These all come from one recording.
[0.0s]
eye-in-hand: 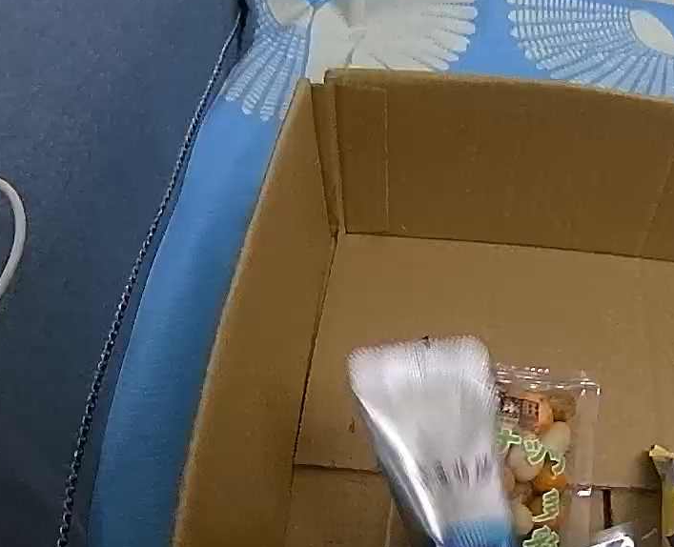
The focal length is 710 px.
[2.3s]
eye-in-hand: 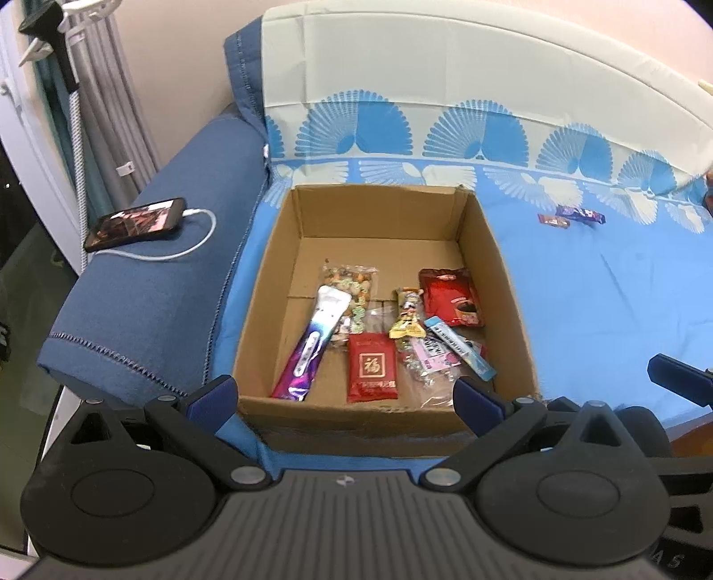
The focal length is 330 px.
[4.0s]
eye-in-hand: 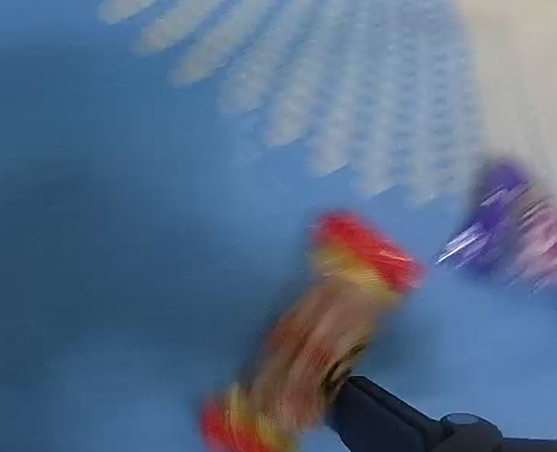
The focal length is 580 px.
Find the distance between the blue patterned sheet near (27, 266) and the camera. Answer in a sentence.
The blue patterned sheet near (27, 266) has a depth from the camera of 14.2 centimeters.
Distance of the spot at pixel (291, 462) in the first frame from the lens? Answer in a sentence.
From where the picture was taken, the spot at pixel (291, 462) in the first frame is about 28.6 centimeters away.
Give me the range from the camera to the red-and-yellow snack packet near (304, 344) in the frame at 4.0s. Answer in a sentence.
The camera sees the red-and-yellow snack packet near (304, 344) in the frame at 4.0s at a depth of 14.7 centimeters.
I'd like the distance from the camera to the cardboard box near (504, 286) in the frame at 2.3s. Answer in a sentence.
From where the picture was taken, the cardboard box near (504, 286) in the frame at 2.3s is about 35.1 centimeters away.
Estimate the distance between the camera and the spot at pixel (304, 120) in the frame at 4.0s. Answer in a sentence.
The depth of the spot at pixel (304, 120) in the frame at 4.0s is 16.2 centimeters.
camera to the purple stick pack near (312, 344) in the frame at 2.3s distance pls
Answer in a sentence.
The estimated depth of the purple stick pack near (312, 344) in the frame at 2.3s from the camera is 37.8 centimeters.
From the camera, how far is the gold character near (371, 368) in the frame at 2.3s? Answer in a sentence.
The gold character near (371, 368) in the frame at 2.3s lies at roughly 37.0 centimeters from the camera.
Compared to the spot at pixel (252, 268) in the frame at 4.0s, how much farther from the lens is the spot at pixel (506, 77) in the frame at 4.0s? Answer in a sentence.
The extra depth of the spot at pixel (506, 77) in the frame at 4.0s over the spot at pixel (252, 268) in the frame at 4.0s is 2.7 centimeters.
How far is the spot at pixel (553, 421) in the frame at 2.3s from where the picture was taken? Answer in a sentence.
The distance from the camera to the spot at pixel (553, 421) in the frame at 2.3s is 8.2 centimeters.
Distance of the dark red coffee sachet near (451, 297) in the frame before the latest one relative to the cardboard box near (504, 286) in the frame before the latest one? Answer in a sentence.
The distance separating the cardboard box near (504, 286) in the frame before the latest one and the dark red coffee sachet near (451, 297) in the frame before the latest one is roughly 9.6 centimeters.
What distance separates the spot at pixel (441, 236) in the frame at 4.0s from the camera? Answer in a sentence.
In camera coordinates, the spot at pixel (441, 236) in the frame at 4.0s has a depth of 16.2 centimeters.
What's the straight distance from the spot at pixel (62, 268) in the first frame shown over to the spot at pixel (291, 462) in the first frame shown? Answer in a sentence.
distance from the spot at pixel (62, 268) in the first frame shown to the spot at pixel (291, 462) in the first frame shown is roughly 13.0 centimeters
